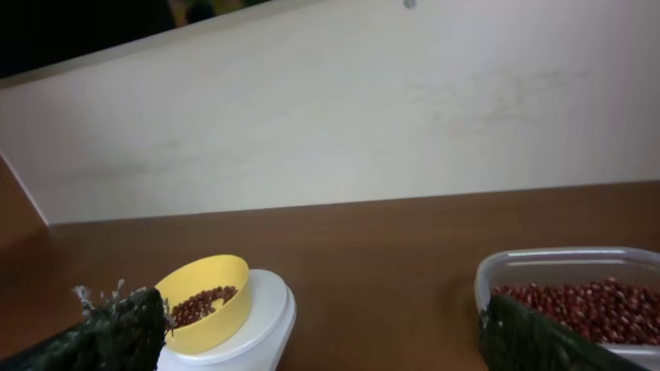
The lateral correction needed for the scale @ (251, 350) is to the left.
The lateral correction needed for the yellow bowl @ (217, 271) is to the left.
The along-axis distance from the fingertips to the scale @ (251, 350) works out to 16.8 cm.
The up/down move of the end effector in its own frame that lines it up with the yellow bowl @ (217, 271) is 19.9 cm down.
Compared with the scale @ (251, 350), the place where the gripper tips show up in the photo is higher.
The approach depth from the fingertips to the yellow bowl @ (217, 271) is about 26.0 cm.
